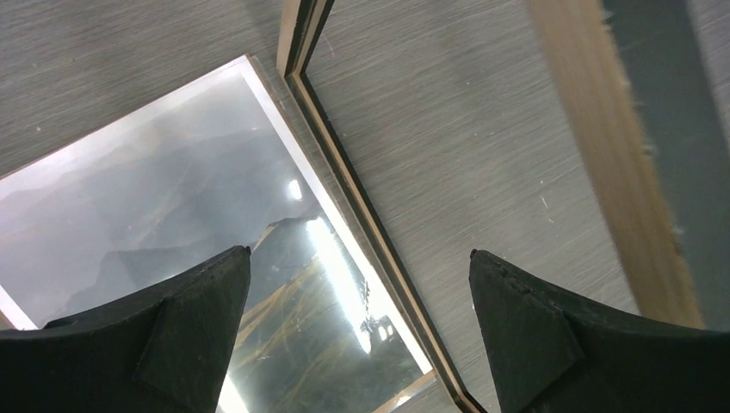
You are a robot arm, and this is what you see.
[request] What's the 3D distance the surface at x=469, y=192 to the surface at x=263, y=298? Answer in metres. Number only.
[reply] 0.254
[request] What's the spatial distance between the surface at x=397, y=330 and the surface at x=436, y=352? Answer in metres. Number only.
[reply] 0.058
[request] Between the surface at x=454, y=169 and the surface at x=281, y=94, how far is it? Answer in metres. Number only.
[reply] 0.204
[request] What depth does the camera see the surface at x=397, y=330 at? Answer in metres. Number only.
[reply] 0.419
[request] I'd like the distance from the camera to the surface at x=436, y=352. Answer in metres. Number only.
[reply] 0.433
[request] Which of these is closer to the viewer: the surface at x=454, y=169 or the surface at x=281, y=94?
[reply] surface at x=281, y=94
